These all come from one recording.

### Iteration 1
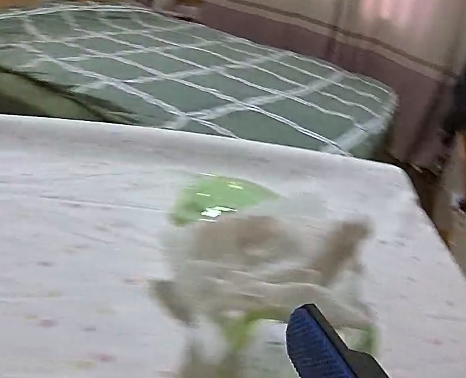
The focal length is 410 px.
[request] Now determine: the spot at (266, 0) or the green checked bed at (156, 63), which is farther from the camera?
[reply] The spot at (266, 0)

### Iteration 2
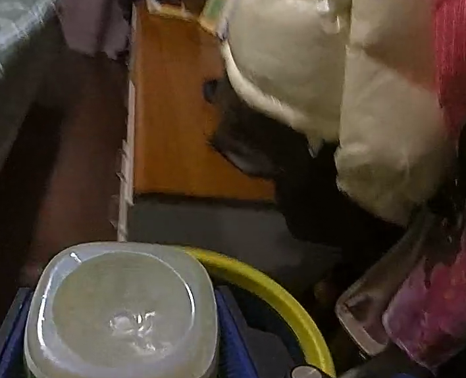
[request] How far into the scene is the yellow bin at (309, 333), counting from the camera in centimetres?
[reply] 32.4 centimetres
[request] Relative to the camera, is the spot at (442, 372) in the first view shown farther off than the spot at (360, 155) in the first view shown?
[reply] No

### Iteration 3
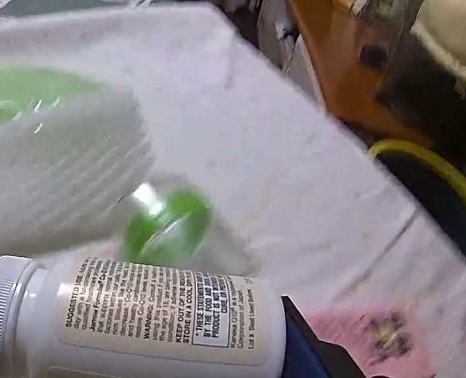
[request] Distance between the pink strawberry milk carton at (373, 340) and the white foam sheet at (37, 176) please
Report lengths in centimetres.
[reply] 21.0 centimetres
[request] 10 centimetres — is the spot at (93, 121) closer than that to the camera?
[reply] No
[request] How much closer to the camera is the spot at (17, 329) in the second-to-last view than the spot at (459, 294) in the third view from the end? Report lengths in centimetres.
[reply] 32.5 centimetres
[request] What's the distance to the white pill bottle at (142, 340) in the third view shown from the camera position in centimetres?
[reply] 8.7 centimetres
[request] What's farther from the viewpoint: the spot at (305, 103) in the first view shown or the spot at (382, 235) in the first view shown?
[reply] The spot at (305, 103) in the first view shown
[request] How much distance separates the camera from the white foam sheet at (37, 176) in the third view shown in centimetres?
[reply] 21.4 centimetres
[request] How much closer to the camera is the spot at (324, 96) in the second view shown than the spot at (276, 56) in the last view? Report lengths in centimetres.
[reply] 132.1 centimetres
